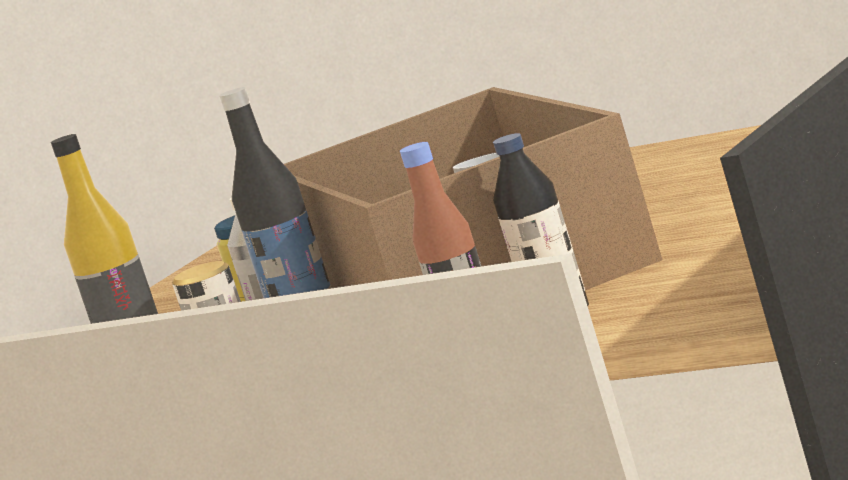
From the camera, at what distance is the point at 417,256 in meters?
2.873

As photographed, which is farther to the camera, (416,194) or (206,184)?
(206,184)

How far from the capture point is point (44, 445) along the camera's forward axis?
8.801 ft

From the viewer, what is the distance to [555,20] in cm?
670.8

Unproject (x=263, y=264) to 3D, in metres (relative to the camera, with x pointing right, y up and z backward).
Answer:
(-0.178, -0.027, -3.106)

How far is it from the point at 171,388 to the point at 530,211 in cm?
50.9

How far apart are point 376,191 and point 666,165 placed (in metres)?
0.384

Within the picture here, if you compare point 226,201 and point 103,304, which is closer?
point 103,304

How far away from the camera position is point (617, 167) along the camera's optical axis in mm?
3020

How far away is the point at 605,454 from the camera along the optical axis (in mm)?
2365

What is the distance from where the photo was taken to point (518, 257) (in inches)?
115.62

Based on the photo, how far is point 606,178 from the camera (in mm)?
3018

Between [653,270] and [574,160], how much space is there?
147 millimetres

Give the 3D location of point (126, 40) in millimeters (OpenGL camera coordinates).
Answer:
(-621, 416, -5844)

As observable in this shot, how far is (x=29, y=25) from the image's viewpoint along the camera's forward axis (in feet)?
18.636

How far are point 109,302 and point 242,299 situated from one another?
0.705ft

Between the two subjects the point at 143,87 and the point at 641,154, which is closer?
the point at 641,154
